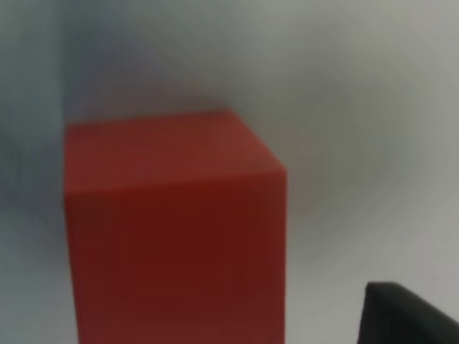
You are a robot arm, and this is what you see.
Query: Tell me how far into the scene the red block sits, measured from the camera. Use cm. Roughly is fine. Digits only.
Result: 12
